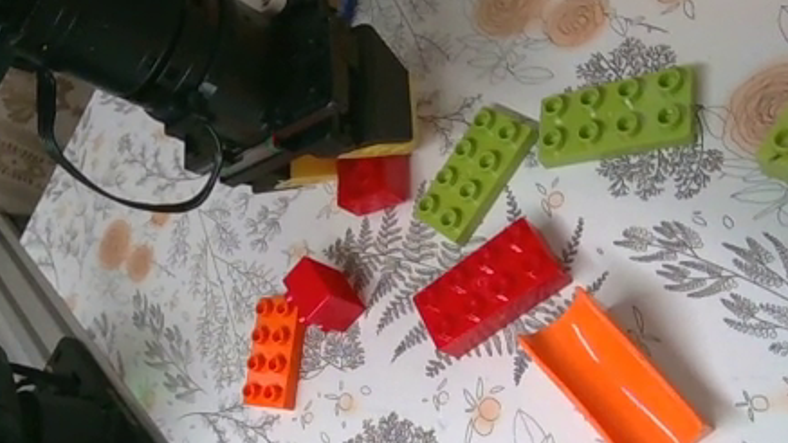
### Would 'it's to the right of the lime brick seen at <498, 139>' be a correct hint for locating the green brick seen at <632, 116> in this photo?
yes

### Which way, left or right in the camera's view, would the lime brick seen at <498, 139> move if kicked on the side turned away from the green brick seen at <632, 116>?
right

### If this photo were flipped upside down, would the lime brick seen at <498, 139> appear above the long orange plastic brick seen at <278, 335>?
no

